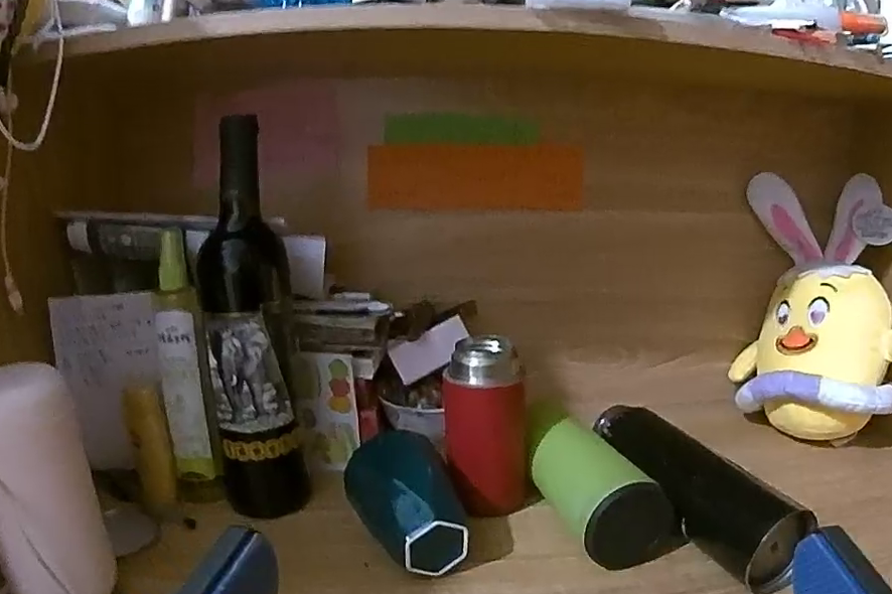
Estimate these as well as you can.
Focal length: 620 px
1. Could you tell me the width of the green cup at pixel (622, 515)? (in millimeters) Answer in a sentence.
The real width of the green cup at pixel (622, 515) is roughly 57 mm.
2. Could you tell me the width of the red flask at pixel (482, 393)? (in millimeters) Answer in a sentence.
The real width of the red flask at pixel (482, 393) is roughly 56 mm.
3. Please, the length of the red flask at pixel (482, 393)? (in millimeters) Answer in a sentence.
The longest side of the red flask at pixel (482, 393) is approximately 133 mm.
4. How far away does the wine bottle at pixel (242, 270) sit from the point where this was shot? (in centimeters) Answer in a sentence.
The camera sees the wine bottle at pixel (242, 270) at a depth of 37.9 cm.
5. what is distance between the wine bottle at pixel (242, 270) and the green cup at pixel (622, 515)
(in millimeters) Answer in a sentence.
The Euclidean distance from the wine bottle at pixel (242, 270) to the green cup at pixel (622, 515) measures 297 mm.
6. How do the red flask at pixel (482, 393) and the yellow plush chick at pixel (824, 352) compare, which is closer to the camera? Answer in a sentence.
For the red flask at pixel (482, 393) versus the yellow plush chick at pixel (824, 352), closer to the camera is the red flask.
